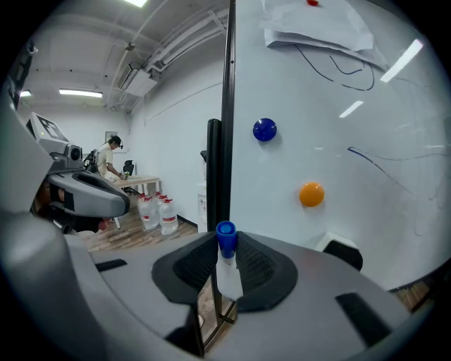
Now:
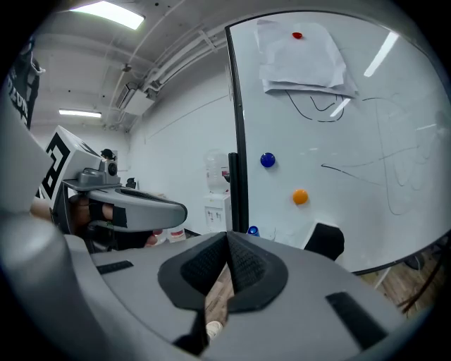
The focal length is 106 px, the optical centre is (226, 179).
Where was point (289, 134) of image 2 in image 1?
[300, 95]
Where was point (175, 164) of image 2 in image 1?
[173, 148]
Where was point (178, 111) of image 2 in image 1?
[181, 93]
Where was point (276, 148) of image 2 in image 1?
[279, 117]
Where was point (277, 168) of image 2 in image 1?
[280, 146]
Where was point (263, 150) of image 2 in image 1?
[259, 116]
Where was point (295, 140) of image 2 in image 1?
[310, 105]
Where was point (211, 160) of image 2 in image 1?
hidden
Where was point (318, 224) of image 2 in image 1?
[331, 242]
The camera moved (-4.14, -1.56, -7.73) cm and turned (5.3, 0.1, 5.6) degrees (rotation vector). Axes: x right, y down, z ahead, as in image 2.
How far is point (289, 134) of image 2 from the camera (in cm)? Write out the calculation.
Same point in image 1: (300, 95)
Lens distortion: too large to triangulate
Depth by eye ≈ 18.5 cm
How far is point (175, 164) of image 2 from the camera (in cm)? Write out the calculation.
Same point in image 1: (173, 148)
Lens distortion: small
With the camera's turn undone = (173, 148) rotated by (-5.3, -0.1, -5.6) degrees = (172, 164)
Shift in x = 172 - 175 = -3 px, too small to triangulate
Depth by eye ≈ 179.0 cm
